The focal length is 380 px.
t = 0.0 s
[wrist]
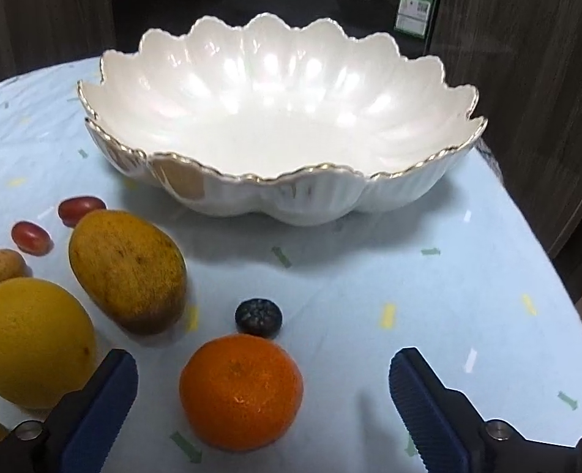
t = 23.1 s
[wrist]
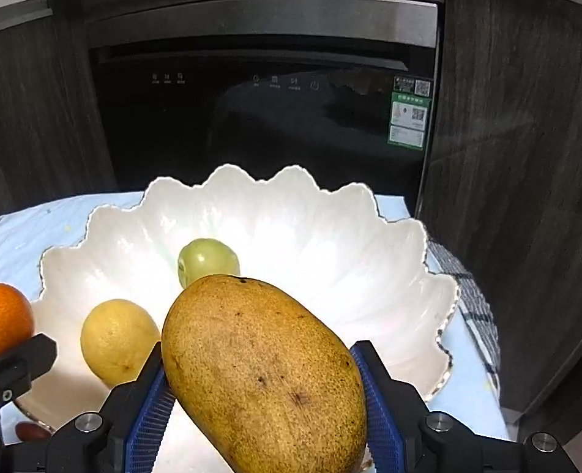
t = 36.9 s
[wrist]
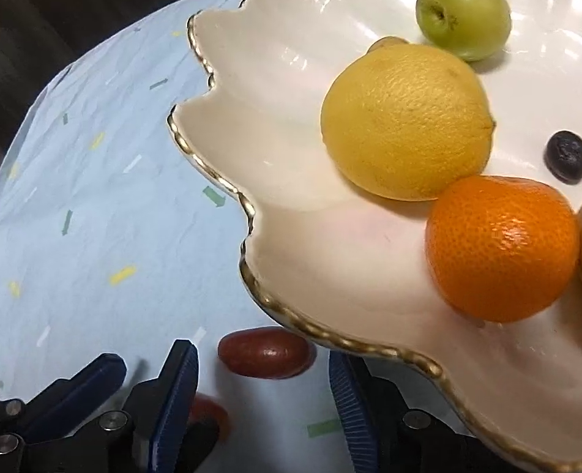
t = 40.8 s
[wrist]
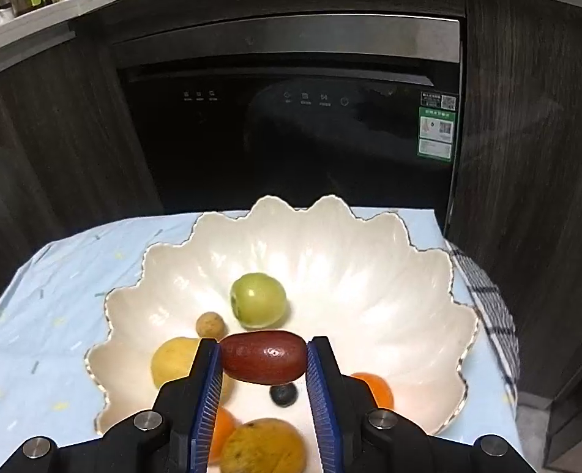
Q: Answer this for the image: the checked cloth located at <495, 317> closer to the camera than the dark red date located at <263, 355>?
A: No.
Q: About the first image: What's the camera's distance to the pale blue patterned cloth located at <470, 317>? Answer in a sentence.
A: Relative to the camera, the pale blue patterned cloth located at <470, 317> sits at a depth of 18.5 centimetres.
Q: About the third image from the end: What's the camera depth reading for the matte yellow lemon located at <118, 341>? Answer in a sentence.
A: The range from the camera to the matte yellow lemon located at <118, 341> is 19.7 centimetres.
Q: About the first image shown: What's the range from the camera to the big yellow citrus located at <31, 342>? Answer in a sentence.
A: The distance between the lens and the big yellow citrus located at <31, 342> is 10.6 centimetres.
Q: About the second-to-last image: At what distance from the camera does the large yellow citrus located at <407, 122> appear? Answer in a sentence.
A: In camera coordinates, the large yellow citrus located at <407, 122> has a depth of 10.1 centimetres.
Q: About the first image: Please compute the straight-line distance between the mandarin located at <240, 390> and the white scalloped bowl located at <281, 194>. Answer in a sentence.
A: The white scalloped bowl located at <281, 194> lies at a distance from the mandarin located at <240, 390> of about 8.3 centimetres.
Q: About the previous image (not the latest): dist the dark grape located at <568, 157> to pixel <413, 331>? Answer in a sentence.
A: A straight line from the dark grape located at <568, 157> to pixel <413, 331> would be 10.4 centimetres long.
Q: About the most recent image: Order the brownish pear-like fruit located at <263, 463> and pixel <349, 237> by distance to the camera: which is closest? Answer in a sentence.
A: When the brownish pear-like fruit located at <263, 463> and pixel <349, 237> are compared by distance to the camera, the closer is the brownish pear-like fruit located at <263, 463>.
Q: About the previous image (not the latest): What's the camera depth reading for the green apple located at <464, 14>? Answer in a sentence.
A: The green apple located at <464, 14> lies at roughly 13.4 centimetres from the camera.
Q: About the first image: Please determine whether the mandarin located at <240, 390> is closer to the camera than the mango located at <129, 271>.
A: Yes.
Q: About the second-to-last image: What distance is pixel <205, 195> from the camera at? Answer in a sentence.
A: In camera coordinates, pixel <205, 195> has a depth of 17.8 centimetres.
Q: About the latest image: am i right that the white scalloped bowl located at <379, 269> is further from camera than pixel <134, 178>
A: No.
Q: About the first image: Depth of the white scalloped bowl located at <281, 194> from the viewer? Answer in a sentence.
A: Measured from the camera, the white scalloped bowl located at <281, 194> is 16.3 centimetres away.
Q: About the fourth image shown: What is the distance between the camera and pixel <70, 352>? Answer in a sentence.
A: The camera depth at pixel <70, 352> is 32.3 centimetres.
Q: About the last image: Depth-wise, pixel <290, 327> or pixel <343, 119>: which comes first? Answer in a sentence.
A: Of pixel <290, 327> and pixel <343, 119>, the shallower in depth is pixel <290, 327>.
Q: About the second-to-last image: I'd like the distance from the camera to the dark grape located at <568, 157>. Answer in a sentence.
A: The distance from the camera to the dark grape located at <568, 157> is 11.8 centimetres.
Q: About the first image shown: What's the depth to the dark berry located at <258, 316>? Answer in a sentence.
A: The picture puts the dark berry located at <258, 316> at a depth of 16.6 centimetres.
